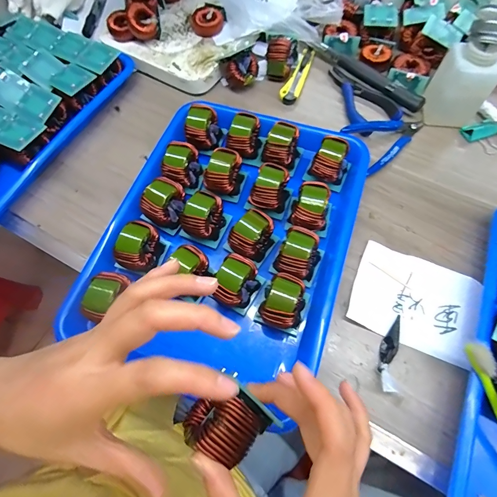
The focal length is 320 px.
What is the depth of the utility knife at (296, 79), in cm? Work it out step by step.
Edges: (313, 49), (284, 104)
True span across the view ≈ 9.0 cm
Span in the image = √((313 - 284)² + (104 - 49)²) = 62 px
Distance = focal length × true span / span in the image = 320 × 9.0 / 62 = 46.5 cm
